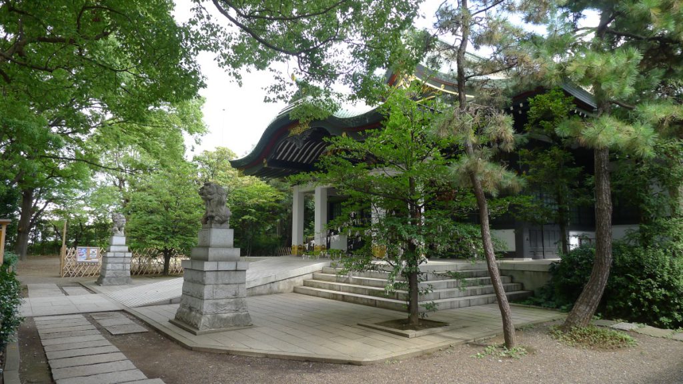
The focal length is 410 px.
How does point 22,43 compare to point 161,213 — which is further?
point 161,213

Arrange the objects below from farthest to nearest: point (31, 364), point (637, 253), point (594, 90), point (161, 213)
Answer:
1. point (161, 213)
2. point (637, 253)
3. point (594, 90)
4. point (31, 364)

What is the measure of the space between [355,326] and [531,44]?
5.34 m

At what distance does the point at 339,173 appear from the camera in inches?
264

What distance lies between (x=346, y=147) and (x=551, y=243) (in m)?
9.18

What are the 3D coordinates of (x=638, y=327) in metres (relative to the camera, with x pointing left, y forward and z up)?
(-5.05, 6.93, -2.29)

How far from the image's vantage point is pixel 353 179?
679 cm

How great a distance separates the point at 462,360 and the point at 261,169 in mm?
13404

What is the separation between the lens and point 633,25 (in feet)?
21.2

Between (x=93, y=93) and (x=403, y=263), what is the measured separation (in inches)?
268

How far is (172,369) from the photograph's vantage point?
16.2 ft

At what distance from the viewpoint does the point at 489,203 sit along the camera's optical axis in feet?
21.2

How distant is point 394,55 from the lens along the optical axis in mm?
6922

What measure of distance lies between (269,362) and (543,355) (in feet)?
12.0

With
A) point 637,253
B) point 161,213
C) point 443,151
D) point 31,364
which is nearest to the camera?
point 31,364

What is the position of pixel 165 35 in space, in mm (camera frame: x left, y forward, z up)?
(2871, 6637, 2546)

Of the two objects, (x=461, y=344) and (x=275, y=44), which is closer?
(x=461, y=344)

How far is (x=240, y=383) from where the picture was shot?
14.6ft

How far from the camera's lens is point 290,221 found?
26906 mm

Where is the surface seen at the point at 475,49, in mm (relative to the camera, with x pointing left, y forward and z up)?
(-2008, 6094, 2128)

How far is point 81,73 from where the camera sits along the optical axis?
7.33m

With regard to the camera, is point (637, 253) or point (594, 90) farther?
point (637, 253)

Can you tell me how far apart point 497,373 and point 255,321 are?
177 inches
